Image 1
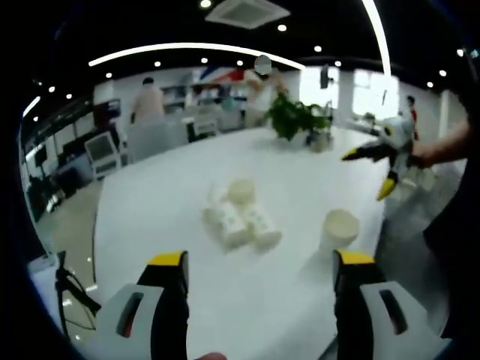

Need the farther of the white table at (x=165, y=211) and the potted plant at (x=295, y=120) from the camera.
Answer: The potted plant
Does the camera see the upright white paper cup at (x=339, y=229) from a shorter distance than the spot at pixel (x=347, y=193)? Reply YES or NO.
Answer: YES
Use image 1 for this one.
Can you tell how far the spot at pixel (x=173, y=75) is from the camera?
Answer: About 346 centimeters
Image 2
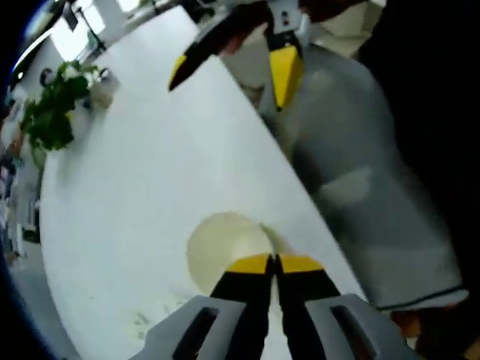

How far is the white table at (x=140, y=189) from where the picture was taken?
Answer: About 33 centimeters
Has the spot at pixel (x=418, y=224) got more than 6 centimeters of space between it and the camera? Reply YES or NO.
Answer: YES
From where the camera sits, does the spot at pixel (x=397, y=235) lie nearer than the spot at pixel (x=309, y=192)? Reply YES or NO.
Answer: YES
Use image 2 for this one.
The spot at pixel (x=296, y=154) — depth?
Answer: About 29 centimeters
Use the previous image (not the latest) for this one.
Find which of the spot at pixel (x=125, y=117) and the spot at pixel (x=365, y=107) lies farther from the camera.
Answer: The spot at pixel (x=365, y=107)
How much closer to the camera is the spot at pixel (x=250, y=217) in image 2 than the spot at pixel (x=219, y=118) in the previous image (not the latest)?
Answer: 260 centimeters
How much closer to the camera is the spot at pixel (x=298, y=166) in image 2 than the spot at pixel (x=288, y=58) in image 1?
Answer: 381 centimeters
